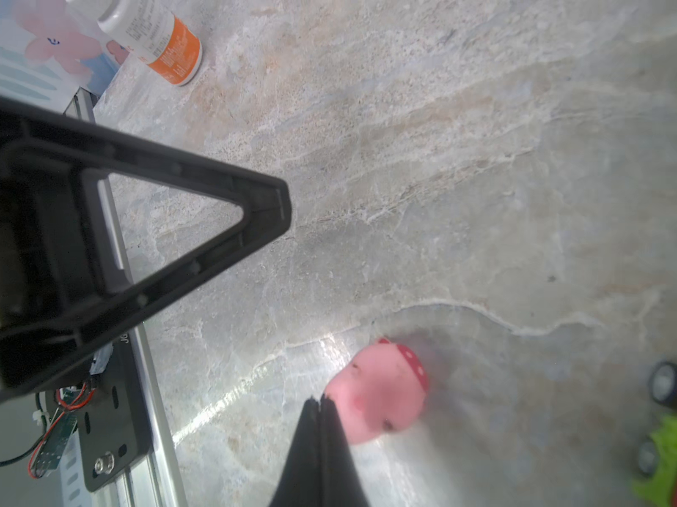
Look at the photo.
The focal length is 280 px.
Q1. I need to know which is nearer the camera, point (x=126, y=412) or point (x=558, y=117).
A1. point (x=558, y=117)

Q2. From where the camera sits, does point (x=214, y=91) lie nearer than point (x=554, y=61)?
A2. no

Q3. Camera-to-point (x=543, y=154) range, in centimeters?
A3. 12.5

Q4. How far does point (x=0, y=472) lie from the point of view of this shot, in centimeters?
A4. 26.9

Q5. Determine the distance from point (x=0, y=472) to point (x=404, y=153). Report lengths in centimeters.
A5. 48.0

Q6. Distance of point (x=404, y=153) from the lens, in centimeters?
A6. 15.0

